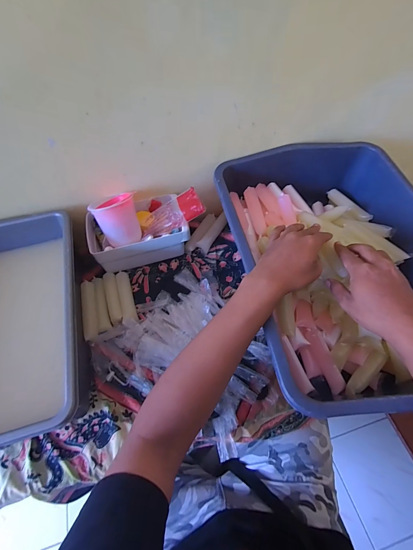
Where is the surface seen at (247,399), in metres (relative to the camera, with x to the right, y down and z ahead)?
(0.067, 0.204, 0.444)

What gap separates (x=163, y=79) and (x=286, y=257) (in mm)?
330

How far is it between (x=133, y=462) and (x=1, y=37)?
518mm

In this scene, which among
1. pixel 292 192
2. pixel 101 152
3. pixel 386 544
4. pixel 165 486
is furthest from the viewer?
pixel 386 544

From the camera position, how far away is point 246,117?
0.492m

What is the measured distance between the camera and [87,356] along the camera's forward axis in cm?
47.4

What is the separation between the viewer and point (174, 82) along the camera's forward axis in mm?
419

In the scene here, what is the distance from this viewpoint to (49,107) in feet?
1.327

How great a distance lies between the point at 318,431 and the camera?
0.519 m

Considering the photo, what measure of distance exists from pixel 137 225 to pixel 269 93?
33.4 cm

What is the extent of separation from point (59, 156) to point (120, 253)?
0.195m

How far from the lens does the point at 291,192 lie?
1.982ft

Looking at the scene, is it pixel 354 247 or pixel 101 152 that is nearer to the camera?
pixel 354 247

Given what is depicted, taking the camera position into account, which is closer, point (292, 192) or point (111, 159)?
point (111, 159)

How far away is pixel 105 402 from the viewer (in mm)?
445

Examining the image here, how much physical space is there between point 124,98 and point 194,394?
1.465ft

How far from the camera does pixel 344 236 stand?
508 millimetres

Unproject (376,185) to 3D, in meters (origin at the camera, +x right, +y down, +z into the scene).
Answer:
(0.354, -0.187, 0.562)

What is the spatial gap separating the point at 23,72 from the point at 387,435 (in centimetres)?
130.8

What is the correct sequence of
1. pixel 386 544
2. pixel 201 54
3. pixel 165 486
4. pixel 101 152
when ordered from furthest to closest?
pixel 386 544 → pixel 101 152 → pixel 201 54 → pixel 165 486

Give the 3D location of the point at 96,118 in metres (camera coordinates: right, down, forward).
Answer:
(-0.177, -0.251, 0.431)

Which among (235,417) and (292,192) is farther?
(292,192)

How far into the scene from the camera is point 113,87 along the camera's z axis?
0.407 meters
